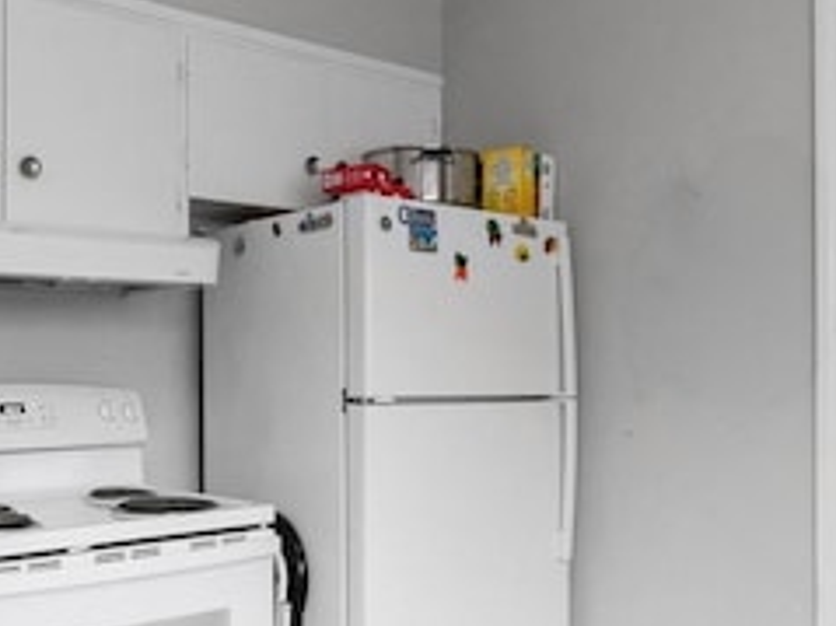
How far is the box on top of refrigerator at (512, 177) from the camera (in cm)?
285.4
